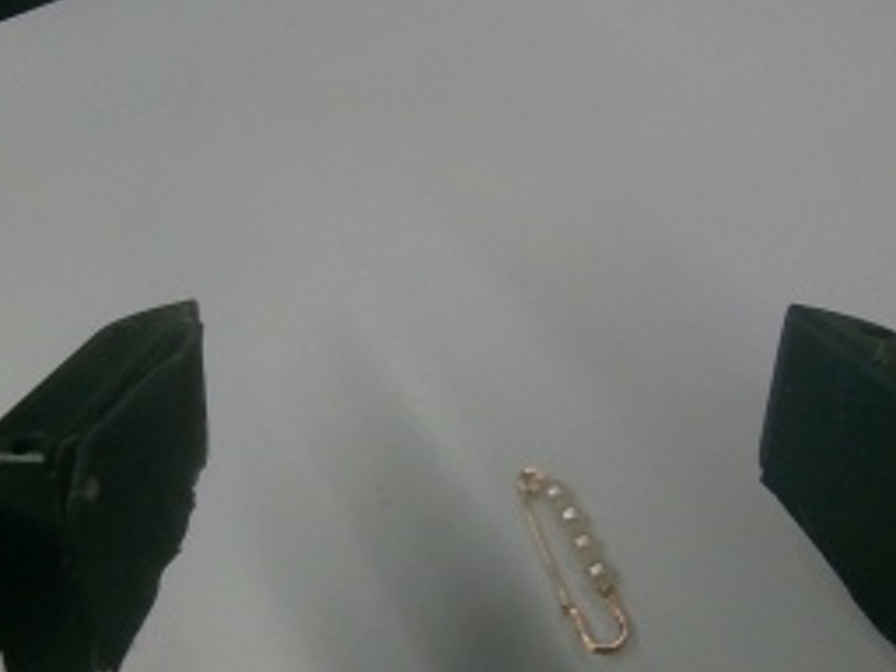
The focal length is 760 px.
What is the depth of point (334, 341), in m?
0.190
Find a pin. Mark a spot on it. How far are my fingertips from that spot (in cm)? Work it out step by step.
Where the fingertips would meet: at (468, 351), depth ≈ 11.2 cm
Pin: at (540, 488), depth ≈ 15.9 cm
Forward = object depth − fingertip depth = 15.9 − 11.2 = 4.7 cm
Right of the fingertips ≈ 1.9 cm
Down from the fingertips ≈ 3.1 cm
Total distance = √(forward² + right² + down²) = √(4.7² + 1.9² + 3.1²) = 5.9 cm
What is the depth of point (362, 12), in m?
0.284
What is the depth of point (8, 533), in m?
0.064
